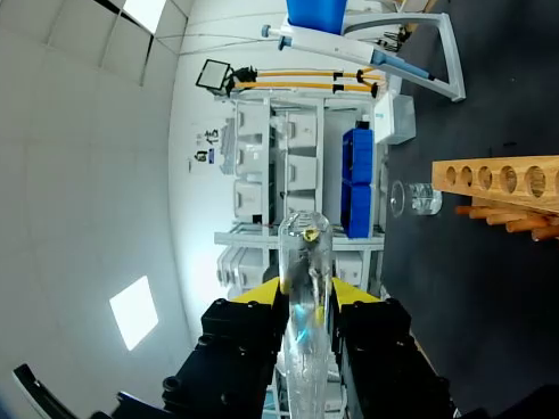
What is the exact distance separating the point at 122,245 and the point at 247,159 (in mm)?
1408

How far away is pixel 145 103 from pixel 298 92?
155.0 cm

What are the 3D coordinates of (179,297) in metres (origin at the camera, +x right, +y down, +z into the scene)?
(-1.332, 1.158, 2.811)

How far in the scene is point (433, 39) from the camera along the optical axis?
298 millimetres

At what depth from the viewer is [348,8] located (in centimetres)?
188.3

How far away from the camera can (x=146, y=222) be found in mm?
2225

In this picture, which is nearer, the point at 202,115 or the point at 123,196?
the point at 123,196

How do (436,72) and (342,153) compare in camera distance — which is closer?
(436,72)

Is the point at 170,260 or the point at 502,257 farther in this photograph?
the point at 170,260

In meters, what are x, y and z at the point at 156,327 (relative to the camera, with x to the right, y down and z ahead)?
(-1.438, 1.353, 2.253)

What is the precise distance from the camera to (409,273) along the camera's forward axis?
1.624 ft

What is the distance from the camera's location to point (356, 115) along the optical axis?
211.1cm

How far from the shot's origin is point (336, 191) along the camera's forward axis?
2330 mm

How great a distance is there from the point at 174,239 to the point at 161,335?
1191 millimetres

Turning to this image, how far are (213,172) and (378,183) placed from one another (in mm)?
1671

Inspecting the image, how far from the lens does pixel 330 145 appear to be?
226.6 centimetres

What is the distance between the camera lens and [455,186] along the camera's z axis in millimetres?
196

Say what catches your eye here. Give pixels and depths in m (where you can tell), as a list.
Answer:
- test tube [305, 360]: 0.121 m
- glass beaker [417, 199]
- rack [536, 195]
